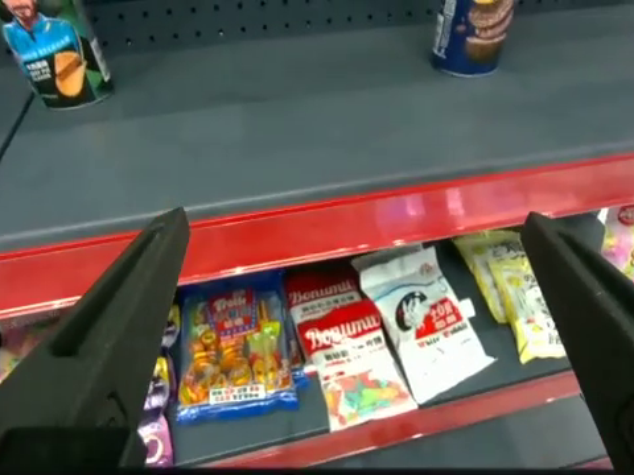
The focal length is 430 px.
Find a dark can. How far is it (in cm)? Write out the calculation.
Location: (42, 25)
Edge pixels: (17, 61), (90, 30)
Size in pixels = √((90 - 17)² + (61 - 30)²) = 79 px
True size ≈ 6.5 cm
Distance from the camera = focal length × true size / size in pixels = 430 × 6.5 / 79 = 35.4 cm
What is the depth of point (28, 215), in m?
0.273
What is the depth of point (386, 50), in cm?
45.5
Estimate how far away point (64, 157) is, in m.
0.324
